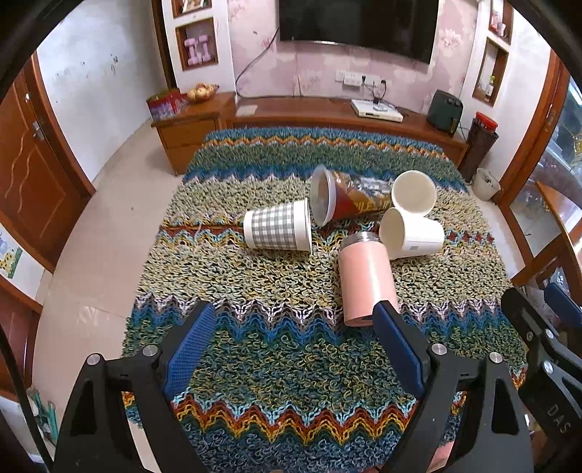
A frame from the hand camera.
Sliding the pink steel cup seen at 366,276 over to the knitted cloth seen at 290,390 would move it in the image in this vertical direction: down.
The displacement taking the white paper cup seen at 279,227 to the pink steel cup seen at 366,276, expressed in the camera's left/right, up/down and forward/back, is 97mm to the right, 56mm down and 41mm back.
